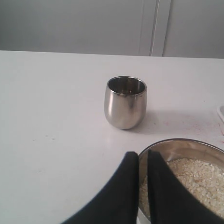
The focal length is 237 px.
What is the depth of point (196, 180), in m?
0.343
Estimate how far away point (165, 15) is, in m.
1.005
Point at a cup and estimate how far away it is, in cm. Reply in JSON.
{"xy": [124, 102], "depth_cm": 42.3}
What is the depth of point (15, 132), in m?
0.438
